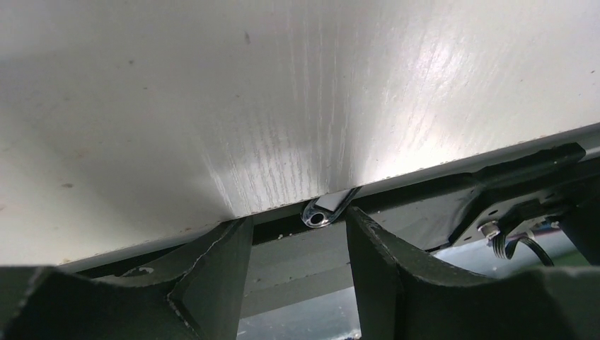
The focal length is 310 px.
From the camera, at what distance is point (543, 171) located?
6.77 inches

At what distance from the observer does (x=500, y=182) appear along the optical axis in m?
0.170

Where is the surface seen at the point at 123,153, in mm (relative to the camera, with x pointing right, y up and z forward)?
(-45, 5, 75)

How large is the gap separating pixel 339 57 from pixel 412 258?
55 millimetres

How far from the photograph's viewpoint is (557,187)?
0.176 meters

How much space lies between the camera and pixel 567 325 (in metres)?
0.030

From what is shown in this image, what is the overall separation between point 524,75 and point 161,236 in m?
0.138

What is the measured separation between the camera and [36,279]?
0.033 metres

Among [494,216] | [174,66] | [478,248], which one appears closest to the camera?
[174,66]

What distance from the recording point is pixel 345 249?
7.33 inches

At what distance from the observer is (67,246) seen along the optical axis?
0.098 meters

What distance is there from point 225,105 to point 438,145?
84 mm

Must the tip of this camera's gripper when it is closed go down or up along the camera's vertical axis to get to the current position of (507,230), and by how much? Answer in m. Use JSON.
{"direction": "down", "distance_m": 0.021}

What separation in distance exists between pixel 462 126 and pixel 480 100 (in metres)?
0.012

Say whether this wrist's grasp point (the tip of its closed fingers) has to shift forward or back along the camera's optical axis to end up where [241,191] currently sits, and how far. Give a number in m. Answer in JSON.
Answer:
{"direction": "back", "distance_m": 0.045}

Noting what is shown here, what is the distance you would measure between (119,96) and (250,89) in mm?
27

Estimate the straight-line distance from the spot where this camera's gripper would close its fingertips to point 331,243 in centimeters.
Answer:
3.6

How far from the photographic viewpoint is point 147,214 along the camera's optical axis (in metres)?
0.099

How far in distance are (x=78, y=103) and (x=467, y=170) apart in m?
0.169

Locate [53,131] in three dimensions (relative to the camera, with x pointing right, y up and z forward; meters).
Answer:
(-0.053, 0.009, 0.065)

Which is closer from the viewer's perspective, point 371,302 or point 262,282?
point 371,302

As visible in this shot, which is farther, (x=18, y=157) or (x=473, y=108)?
(x=473, y=108)

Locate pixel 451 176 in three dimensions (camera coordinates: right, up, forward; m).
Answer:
(0.080, -0.002, 0.164)

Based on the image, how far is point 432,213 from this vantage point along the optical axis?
0.577 feet

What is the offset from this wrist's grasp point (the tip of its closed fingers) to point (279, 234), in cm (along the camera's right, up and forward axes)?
(-1.1, -1.2, 0.1)

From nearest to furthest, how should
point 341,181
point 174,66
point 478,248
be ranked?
1. point 174,66
2. point 341,181
3. point 478,248

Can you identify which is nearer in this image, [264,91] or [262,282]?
[264,91]
